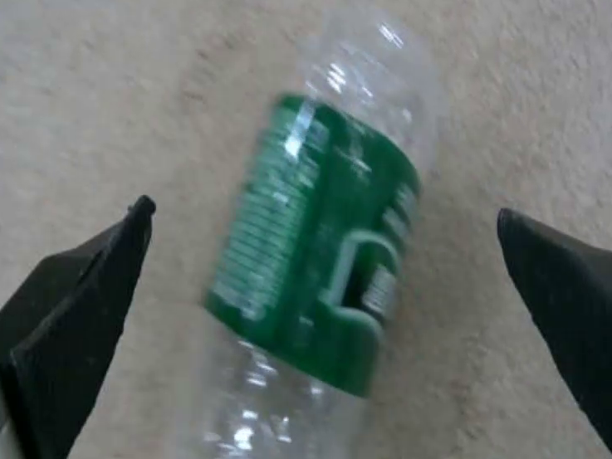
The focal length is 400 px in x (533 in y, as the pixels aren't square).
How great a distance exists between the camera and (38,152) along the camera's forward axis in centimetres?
18.0

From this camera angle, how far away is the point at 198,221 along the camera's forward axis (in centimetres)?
17.5

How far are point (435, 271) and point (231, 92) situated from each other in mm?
105

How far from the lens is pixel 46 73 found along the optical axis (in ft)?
0.615

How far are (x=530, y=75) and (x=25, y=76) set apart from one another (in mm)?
224

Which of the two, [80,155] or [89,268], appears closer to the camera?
[89,268]

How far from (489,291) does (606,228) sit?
0.046 metres

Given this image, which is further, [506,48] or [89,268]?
[506,48]

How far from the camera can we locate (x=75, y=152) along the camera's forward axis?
7.08 inches

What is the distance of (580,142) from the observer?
157 millimetres

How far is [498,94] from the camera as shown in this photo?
0.165 metres

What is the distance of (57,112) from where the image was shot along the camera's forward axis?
0.184m

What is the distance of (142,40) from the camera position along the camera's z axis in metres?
0.189

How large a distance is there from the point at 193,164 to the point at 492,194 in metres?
0.124

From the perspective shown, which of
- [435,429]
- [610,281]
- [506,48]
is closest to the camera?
[610,281]

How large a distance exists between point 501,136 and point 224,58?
0.121 metres

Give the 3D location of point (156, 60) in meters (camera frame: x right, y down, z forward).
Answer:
(-0.070, -0.059, 0.187)

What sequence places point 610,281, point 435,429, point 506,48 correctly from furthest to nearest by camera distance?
point 506,48 → point 435,429 → point 610,281

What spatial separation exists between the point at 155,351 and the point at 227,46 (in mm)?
107

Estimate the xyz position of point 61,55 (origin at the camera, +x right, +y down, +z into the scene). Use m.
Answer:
(-0.116, -0.062, 0.188)

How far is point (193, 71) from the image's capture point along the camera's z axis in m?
0.186

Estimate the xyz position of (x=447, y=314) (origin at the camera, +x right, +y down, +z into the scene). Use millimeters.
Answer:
(52, 24, 152)

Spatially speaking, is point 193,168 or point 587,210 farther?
point 193,168
